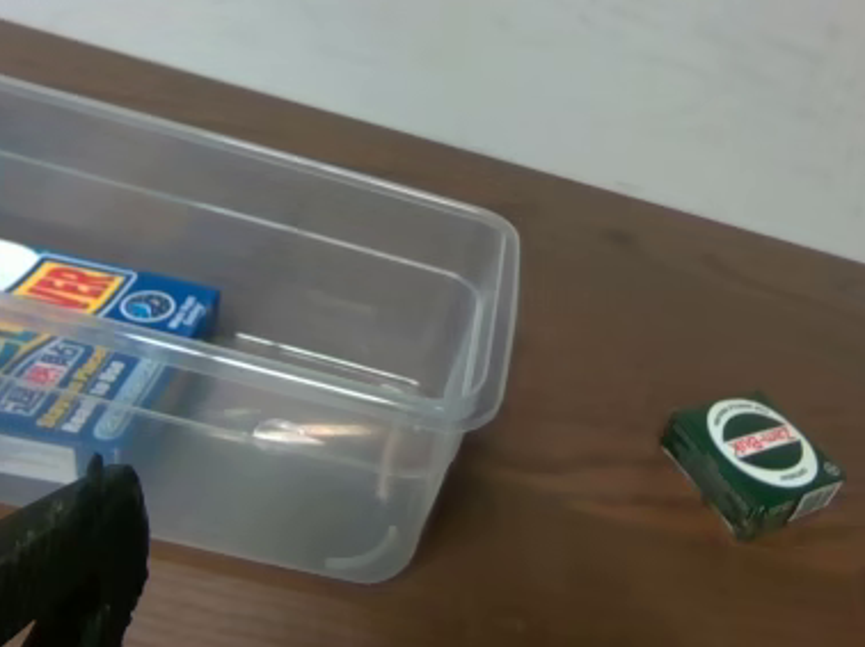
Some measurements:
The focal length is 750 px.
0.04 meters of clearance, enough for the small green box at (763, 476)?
No.
